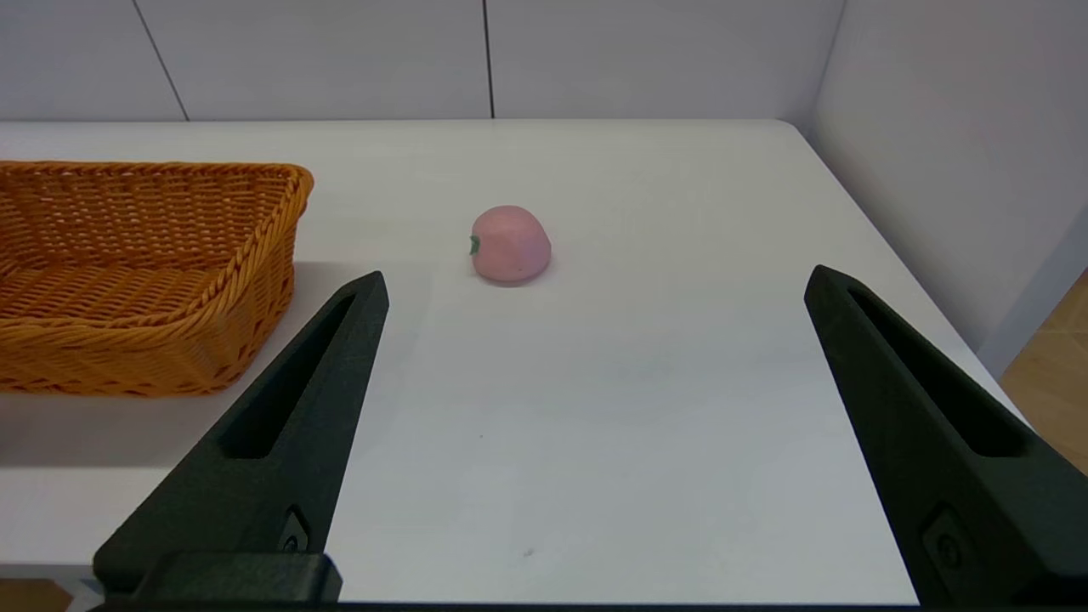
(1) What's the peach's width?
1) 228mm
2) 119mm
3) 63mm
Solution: 3
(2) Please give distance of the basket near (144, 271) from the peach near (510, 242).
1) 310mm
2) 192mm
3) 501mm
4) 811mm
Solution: 1
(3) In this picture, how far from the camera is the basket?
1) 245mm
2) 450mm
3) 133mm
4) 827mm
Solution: 2
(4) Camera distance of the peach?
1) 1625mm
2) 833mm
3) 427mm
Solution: 3
